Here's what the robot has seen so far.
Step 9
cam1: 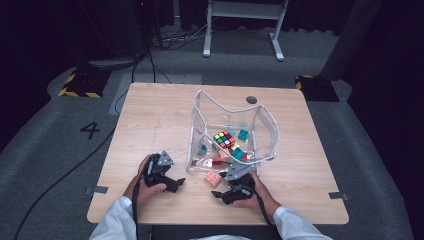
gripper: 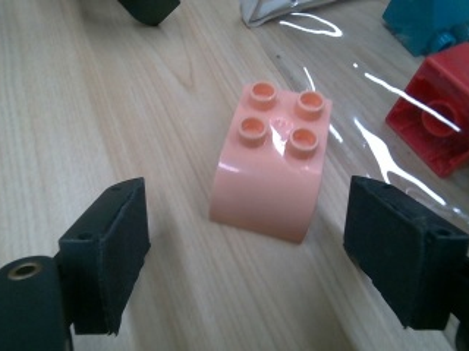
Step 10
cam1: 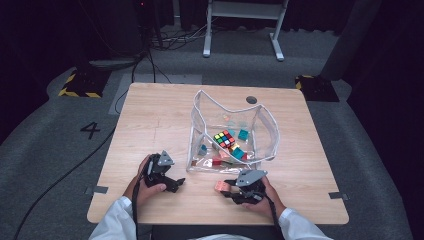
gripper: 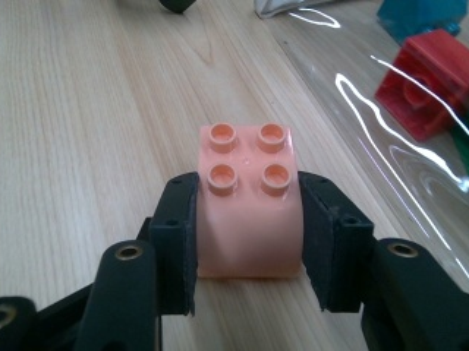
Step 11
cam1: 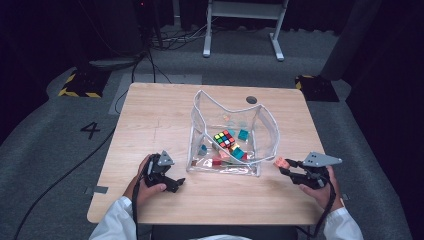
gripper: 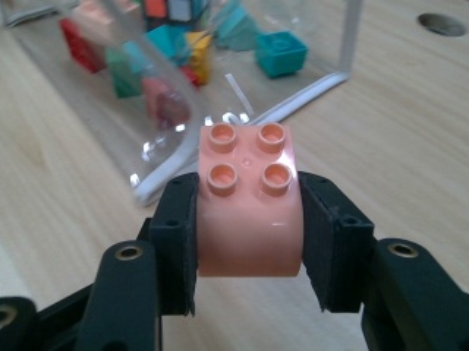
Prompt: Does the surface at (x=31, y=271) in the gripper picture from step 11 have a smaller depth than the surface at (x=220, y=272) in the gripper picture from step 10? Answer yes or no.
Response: no

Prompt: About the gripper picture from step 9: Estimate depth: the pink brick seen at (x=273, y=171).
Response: 9.5 cm

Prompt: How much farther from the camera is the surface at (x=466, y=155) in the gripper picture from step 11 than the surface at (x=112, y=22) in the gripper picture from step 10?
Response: 5.2 cm

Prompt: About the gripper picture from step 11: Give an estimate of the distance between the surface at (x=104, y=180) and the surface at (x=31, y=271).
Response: 6.2 cm

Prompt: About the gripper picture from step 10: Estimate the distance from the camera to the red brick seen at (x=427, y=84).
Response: 13.0 cm

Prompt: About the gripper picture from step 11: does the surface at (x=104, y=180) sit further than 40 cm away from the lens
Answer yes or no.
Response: no

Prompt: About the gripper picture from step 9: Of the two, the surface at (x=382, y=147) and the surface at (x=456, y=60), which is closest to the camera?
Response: the surface at (x=456, y=60)

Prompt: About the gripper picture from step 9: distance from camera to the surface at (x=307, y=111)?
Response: 10.3 cm

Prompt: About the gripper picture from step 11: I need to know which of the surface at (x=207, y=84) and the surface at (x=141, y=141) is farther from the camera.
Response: the surface at (x=207, y=84)

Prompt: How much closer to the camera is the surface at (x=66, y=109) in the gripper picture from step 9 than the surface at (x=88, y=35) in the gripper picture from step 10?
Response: 3.9 cm

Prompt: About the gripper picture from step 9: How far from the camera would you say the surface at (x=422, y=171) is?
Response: 12.0 cm

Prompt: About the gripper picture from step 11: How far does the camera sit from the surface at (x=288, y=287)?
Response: 16.1 cm

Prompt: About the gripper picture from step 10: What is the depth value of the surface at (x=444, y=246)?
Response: 11.6 cm

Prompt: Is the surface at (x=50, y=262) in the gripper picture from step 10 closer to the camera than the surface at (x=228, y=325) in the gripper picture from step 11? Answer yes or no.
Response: yes

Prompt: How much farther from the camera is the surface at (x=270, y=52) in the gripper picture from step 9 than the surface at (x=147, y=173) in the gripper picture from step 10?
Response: 2.5 cm

